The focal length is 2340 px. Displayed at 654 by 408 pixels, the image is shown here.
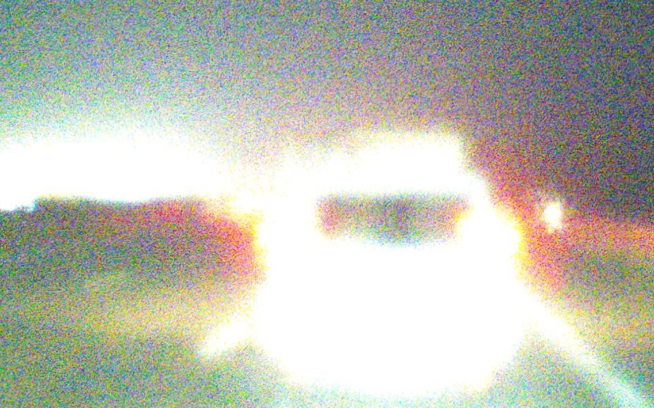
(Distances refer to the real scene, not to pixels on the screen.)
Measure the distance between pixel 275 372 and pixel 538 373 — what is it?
5.80ft

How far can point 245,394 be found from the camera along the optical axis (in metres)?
15.6

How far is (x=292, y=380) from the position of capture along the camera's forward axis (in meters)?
15.7

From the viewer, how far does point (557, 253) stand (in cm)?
1581

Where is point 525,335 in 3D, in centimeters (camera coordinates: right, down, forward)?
(134, 88, 1575)

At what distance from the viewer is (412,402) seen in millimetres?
15588

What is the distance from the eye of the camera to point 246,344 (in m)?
15.6

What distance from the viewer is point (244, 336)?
615 inches

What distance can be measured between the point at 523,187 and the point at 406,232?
33.8 inches

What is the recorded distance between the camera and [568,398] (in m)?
15.5

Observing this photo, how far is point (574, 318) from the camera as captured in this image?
15.6 m

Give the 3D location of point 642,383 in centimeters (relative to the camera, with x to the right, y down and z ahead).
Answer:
(272, 154, 2010)

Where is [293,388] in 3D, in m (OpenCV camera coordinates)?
(-0.23, 1.23, 15.64)

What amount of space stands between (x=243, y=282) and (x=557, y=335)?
2.15 meters

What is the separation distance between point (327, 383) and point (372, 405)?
342 mm

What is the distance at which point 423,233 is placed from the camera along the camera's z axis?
15.7 metres
